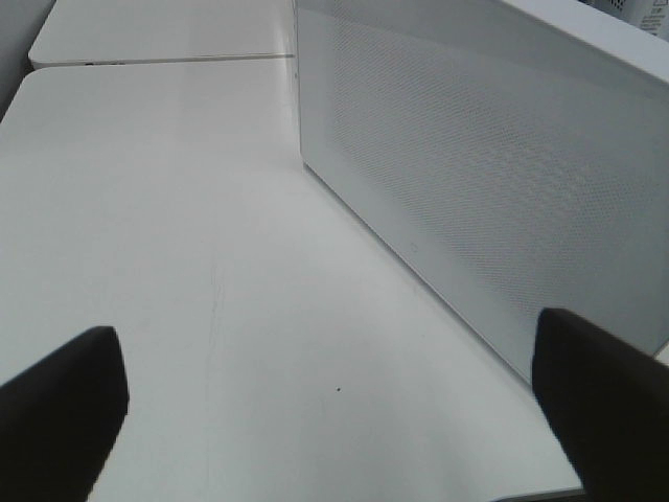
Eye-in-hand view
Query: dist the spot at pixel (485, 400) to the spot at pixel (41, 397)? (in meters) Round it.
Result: 0.34
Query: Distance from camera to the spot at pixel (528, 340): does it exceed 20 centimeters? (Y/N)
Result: Y
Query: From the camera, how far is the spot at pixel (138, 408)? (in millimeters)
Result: 367
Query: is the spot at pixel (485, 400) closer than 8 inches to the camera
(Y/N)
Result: N
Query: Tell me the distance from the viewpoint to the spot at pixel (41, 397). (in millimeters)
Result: 89
